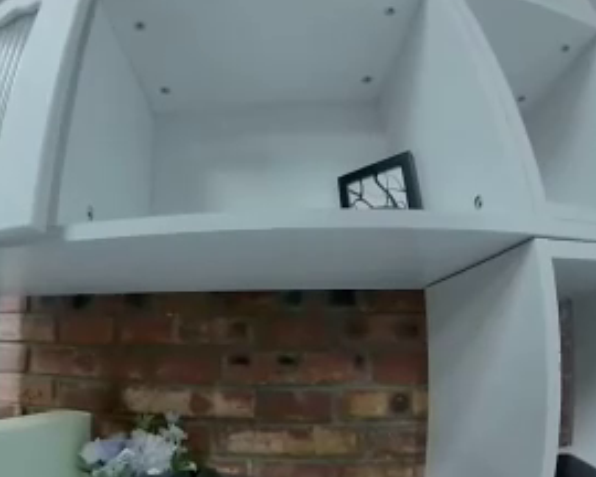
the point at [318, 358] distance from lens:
49.7cm
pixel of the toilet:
Not found
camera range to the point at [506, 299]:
30.2cm
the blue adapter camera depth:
Not in frame
